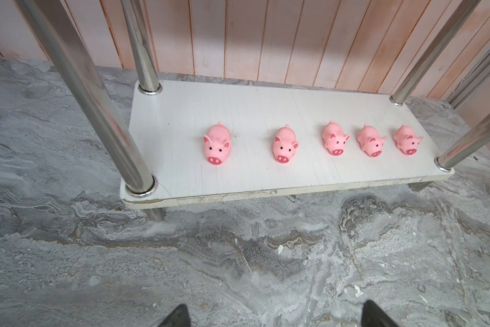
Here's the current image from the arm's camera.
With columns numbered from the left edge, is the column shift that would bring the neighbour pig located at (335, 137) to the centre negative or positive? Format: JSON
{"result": "negative"}

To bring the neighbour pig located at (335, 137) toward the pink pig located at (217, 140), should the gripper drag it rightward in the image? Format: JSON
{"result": "no"}

